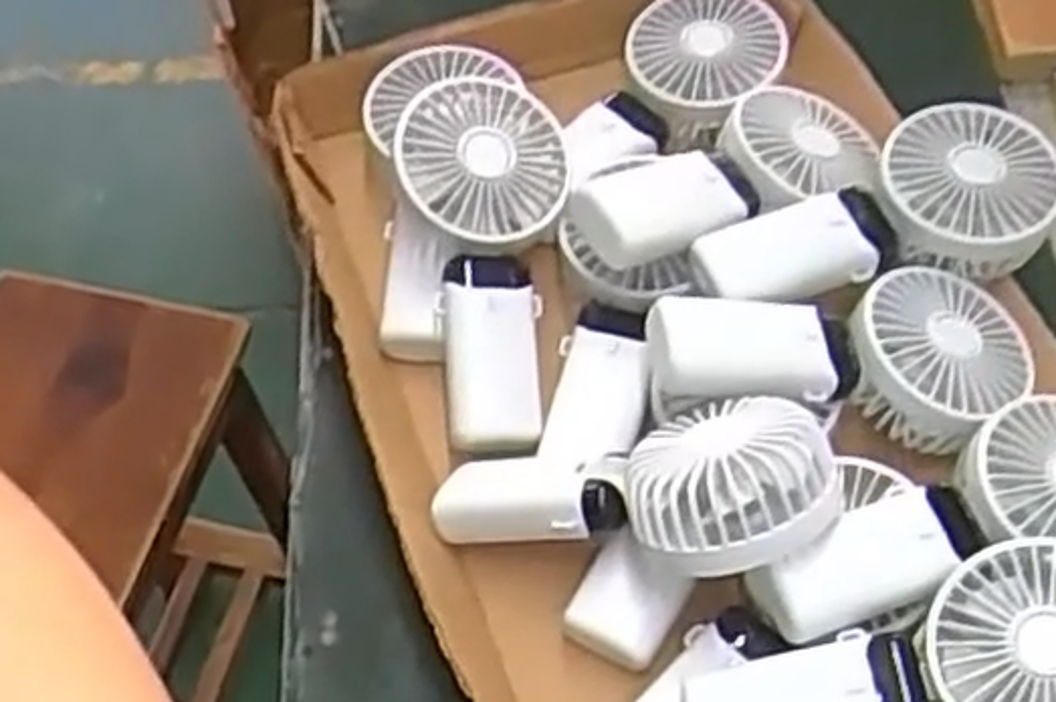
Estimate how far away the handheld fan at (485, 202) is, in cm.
66.5
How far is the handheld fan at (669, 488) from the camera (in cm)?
58.4
